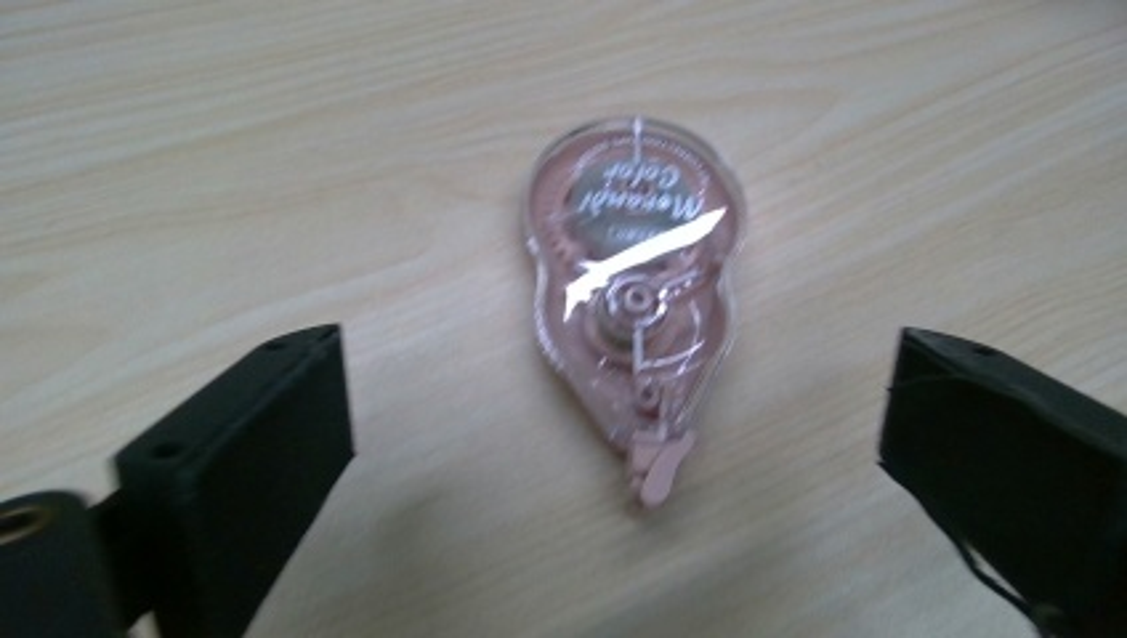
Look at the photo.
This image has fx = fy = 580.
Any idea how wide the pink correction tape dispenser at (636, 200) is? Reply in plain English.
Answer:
Roughly 4.1 cm.
